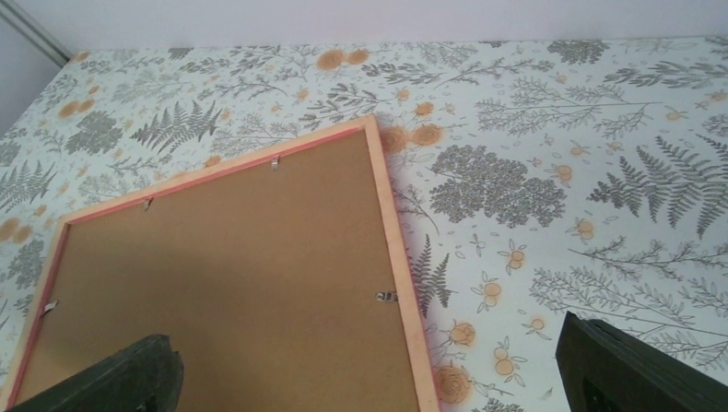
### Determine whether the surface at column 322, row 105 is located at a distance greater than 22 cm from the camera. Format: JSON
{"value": true}

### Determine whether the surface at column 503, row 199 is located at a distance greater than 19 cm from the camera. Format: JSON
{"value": true}

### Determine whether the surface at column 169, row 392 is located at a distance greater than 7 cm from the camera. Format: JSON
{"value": true}

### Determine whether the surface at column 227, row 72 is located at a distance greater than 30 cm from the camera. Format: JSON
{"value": true}

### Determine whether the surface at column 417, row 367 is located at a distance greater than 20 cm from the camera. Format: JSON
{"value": true}

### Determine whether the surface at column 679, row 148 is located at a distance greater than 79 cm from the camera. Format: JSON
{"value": false}

